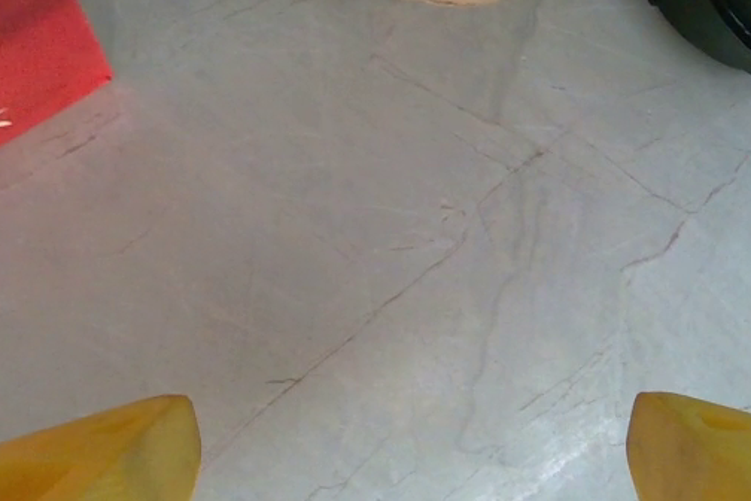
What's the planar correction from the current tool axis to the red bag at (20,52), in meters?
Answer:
left 0.074 m, up 0.050 m
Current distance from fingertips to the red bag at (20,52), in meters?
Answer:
0.099 m
